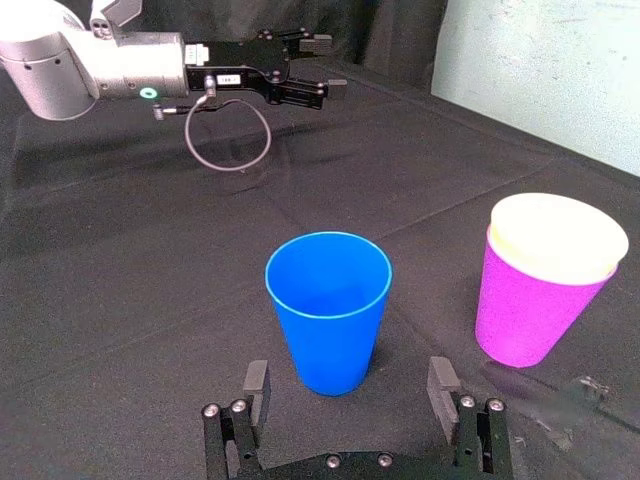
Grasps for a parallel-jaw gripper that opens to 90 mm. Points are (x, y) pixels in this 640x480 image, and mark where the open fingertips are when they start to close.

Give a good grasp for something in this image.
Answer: [[252, 310], [406, 305]]

